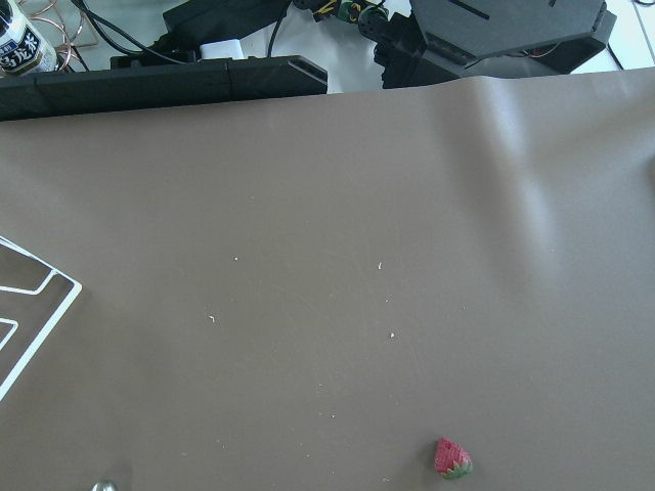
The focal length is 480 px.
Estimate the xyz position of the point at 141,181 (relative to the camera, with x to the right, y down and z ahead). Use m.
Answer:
(-0.192, -0.069, 0.490)

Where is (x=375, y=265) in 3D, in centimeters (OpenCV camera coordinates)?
(4.9, 1.8, 49.2)

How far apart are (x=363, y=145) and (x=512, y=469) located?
14.14 inches

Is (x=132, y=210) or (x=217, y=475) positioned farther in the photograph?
(x=132, y=210)

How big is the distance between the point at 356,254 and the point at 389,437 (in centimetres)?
18.0

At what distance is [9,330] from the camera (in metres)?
0.443

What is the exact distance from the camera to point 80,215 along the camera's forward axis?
476 millimetres

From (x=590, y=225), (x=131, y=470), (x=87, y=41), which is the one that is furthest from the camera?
(x=87, y=41)

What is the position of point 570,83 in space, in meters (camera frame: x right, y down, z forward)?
(0.291, -0.198, 0.571)

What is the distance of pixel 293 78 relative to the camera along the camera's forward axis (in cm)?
51.1

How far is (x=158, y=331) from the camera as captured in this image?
1.493 ft

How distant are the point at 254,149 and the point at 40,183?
0.218 m

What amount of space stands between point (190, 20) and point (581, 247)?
532 mm

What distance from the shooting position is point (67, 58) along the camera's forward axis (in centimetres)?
51.1

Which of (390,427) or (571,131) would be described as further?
(571,131)

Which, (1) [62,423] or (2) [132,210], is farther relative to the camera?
(2) [132,210]

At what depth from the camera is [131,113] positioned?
0.509 metres

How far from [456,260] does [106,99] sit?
15.80 inches

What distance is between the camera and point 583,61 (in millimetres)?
640

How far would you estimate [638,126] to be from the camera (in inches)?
22.27

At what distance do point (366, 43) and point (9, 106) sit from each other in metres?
0.452

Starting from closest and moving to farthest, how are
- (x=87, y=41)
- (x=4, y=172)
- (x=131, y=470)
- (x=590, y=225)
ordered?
1. (x=131, y=470)
2. (x=4, y=172)
3. (x=590, y=225)
4. (x=87, y=41)

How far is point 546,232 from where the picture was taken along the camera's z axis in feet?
1.704
